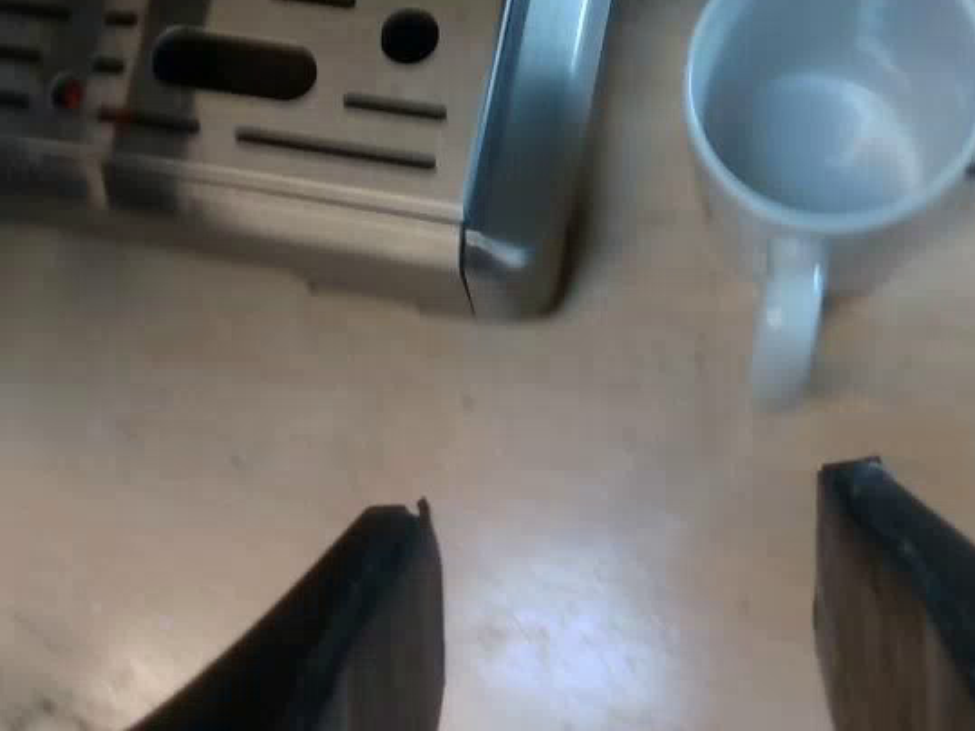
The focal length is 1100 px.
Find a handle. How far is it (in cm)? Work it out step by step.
Pixel: (798, 261)
Edges: (757, 316), (817, 326)
Size in the image = sqrt((817 - 757)^2 + (326 - 316)^2) = 61 px
Actual size ≈ 1.6 cm
Depth = focal length * actual size / size in the image = 1100 * 1.6 / 61 = 28.9 cm
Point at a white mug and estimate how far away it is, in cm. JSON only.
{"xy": [842, 78], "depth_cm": 37.5}
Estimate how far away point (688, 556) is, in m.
0.37
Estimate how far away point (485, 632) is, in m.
0.37
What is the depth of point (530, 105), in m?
0.35
